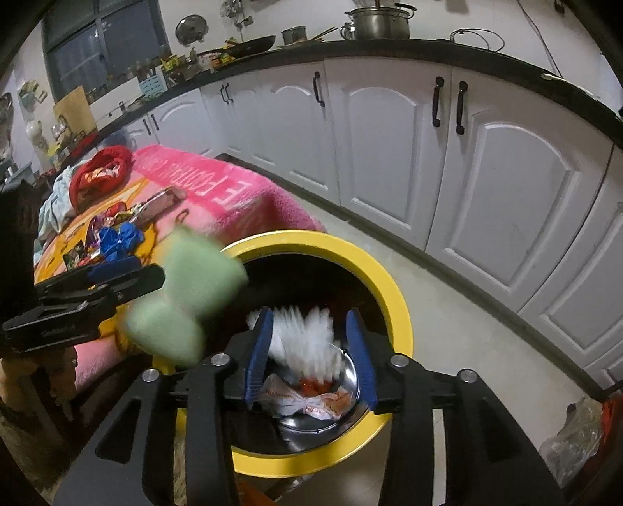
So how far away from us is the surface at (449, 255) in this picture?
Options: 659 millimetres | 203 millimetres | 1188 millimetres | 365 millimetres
659 millimetres
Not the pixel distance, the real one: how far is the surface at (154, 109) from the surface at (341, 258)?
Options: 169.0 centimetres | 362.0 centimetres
169.0 centimetres
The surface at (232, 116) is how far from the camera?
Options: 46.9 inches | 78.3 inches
46.9 inches
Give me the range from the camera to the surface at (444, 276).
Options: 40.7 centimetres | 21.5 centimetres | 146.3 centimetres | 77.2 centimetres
77.2 centimetres
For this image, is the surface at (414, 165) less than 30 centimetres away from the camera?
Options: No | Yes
No
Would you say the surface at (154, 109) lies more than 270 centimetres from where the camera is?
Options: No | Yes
No
